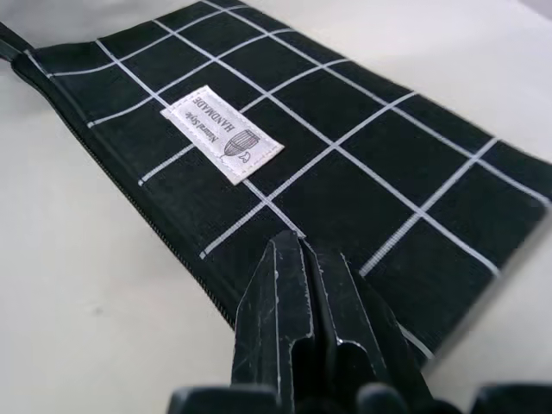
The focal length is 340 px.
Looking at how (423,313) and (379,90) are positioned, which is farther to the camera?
(379,90)

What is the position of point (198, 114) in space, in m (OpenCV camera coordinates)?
(-0.031, -0.039, 0.144)

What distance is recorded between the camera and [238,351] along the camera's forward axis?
6.1 cm

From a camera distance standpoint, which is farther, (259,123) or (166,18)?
(166,18)

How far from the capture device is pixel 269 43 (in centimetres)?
17.0

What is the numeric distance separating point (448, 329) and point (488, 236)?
0.115 feet

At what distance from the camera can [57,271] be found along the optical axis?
0.14m

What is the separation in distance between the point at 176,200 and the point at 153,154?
2.5 cm

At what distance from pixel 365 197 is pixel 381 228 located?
1.3 centimetres

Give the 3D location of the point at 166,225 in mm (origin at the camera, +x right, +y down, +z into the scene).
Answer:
(-37, 6, 118)

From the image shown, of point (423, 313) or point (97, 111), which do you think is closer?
point (423, 313)

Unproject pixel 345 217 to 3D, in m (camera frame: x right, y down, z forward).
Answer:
(0.025, 0.004, 0.113)

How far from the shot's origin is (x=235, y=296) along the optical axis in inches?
3.98

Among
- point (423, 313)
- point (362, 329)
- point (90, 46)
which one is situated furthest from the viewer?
point (90, 46)

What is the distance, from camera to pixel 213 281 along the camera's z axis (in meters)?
0.10

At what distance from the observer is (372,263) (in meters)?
0.10

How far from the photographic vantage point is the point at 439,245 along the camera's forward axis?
4.18 inches

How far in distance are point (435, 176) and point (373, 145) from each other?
2.5 cm

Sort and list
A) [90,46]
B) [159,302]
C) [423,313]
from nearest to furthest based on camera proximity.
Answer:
1. [423,313]
2. [159,302]
3. [90,46]

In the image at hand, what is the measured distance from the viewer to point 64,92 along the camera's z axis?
0.510 ft

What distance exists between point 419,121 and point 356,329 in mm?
106

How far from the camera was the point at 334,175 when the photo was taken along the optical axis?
0.12 m

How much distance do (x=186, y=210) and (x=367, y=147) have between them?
0.235 feet
